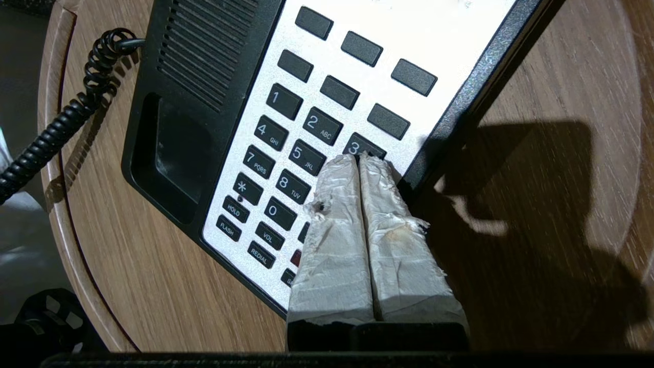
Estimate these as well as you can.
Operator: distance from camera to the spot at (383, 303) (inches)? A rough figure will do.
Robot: 3 in
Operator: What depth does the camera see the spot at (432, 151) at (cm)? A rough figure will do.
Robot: 12 cm
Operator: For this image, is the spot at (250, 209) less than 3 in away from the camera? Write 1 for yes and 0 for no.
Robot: 0
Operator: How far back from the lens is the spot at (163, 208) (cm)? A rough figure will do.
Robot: 18 cm
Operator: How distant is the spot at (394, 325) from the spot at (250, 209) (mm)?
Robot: 109 mm
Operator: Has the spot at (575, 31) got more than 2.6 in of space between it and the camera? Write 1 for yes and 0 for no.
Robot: 1
